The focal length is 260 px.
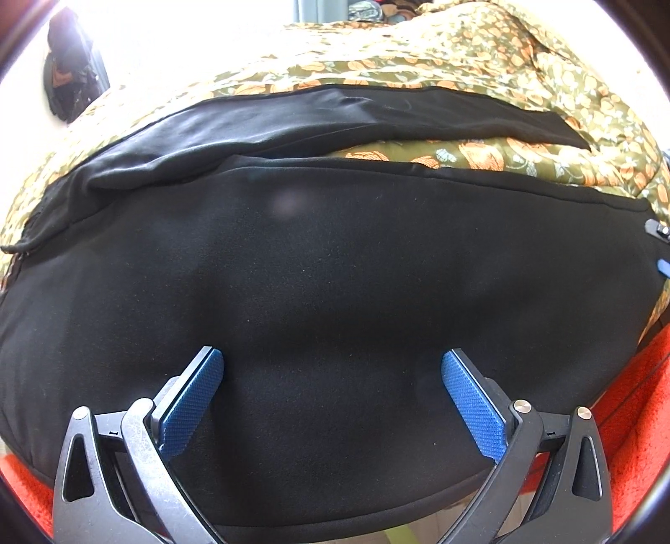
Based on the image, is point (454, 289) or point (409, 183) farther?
point (409, 183)

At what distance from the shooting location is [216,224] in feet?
0.404

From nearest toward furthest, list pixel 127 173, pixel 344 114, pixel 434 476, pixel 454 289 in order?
1. pixel 434 476
2. pixel 454 289
3. pixel 127 173
4. pixel 344 114

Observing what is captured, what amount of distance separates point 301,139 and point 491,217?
13.3 cm

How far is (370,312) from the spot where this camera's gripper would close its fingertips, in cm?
3.6

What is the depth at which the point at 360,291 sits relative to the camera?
0.108 m

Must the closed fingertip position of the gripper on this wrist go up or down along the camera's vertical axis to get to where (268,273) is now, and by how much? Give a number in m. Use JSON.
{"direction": "up", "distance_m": 0.036}

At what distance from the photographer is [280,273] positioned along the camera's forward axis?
11.3cm

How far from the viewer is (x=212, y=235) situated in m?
0.120

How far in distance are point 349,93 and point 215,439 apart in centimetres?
32.2

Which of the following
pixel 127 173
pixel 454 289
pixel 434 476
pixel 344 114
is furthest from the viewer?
pixel 344 114

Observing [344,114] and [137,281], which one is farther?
[344,114]

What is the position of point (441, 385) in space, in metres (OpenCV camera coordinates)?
(0.045, 0.045, 0.093)

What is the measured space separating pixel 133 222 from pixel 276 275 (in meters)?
0.108

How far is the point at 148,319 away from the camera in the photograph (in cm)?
10.2

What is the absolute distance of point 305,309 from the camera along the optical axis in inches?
4.12

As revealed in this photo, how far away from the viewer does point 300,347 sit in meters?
0.100

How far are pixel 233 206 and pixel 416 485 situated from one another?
0.157 metres

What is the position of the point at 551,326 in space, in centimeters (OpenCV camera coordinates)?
(11.1, 2.5, 9.4)

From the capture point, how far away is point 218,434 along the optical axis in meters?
0.083

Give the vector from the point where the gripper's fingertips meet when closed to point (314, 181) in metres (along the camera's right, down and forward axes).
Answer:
(-0.010, -0.088, 0.007)

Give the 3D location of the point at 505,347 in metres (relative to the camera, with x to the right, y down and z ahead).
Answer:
(0.079, 0.032, 0.095)

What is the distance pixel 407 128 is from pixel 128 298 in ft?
0.743

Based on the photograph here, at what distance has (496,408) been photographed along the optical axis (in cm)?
6.1

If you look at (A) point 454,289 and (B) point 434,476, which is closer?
(B) point 434,476

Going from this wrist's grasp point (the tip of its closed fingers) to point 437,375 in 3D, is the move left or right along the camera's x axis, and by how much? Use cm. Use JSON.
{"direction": "right", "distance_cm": 4.4}

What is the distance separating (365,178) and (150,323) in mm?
139
